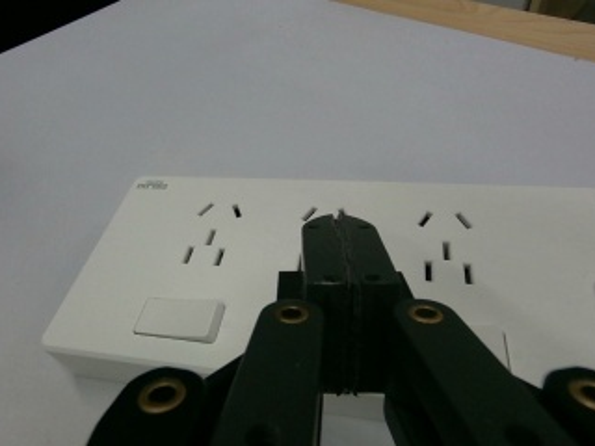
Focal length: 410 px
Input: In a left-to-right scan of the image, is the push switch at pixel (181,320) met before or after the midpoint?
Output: before
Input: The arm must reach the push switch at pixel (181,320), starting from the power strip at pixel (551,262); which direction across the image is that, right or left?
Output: left
